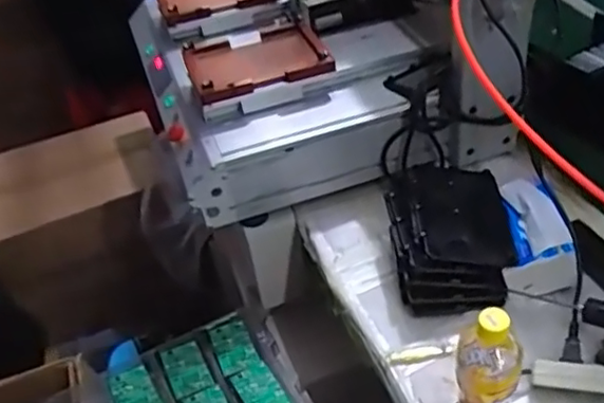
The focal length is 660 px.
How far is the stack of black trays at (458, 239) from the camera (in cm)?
94.1
